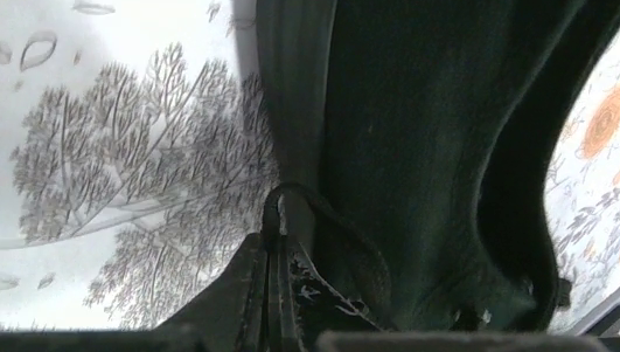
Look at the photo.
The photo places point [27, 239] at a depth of 11.6 cm.
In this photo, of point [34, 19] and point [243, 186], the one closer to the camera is point [34, 19].
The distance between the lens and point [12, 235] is 11.4 cm.
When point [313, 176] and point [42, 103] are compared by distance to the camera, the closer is point [42, 103].
